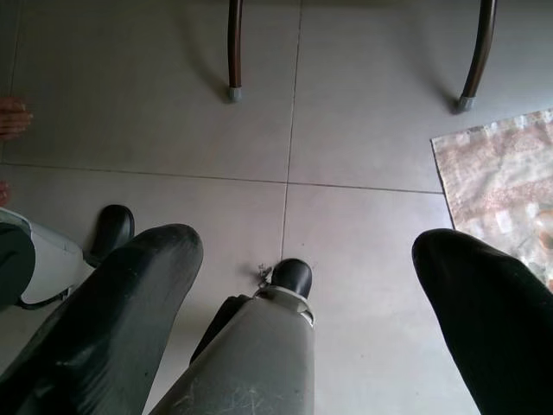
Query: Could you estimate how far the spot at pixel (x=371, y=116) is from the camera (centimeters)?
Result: Depth: 65 centimeters.
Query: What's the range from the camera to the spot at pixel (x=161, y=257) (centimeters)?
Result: Close to 8 centimeters.
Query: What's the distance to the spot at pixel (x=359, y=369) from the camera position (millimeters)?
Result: Close to 601 millimeters.
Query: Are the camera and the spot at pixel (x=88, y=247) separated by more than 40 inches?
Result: No
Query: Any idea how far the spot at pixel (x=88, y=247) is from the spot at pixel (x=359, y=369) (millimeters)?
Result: About 541 millimeters.
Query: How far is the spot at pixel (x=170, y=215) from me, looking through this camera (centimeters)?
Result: Maybe 65 centimeters.
